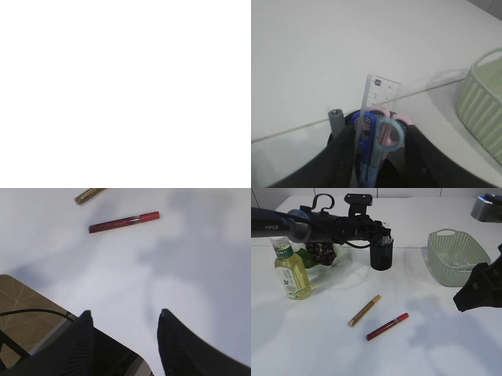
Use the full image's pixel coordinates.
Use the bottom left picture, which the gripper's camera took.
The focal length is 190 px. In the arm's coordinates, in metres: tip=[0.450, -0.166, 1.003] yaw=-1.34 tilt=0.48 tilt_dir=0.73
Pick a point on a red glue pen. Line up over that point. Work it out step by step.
Red glue pen: at (123, 222)
Going straight down, the gripper lands at: (152, 288)
Offset right in the image: about -0.050 m
Offset up in the image: about 0.118 m
Image right, in the arm's axes = (cos(yaw), sin(yaw)) = (cos(-1.34), sin(-1.34)) = (0.229, -0.973)
Image up, in the arm's axes = (-sin(yaw), cos(yaw)) = (0.973, 0.229)
Move = offset right * image right + offset up * image up = -0.050 * (0.229, -0.973) + 0.118 * (0.973, 0.229) = (0.103, 0.076) m
New position = tip + move = (0.450, -0.166) + (0.103, 0.076) = (0.553, -0.090) m
Length of the move = sqrt(0.103^2 + 0.076^2) = 0.128 m
Lined up before moving (within 0.02 m)? 0.128 >= 0.02, so no
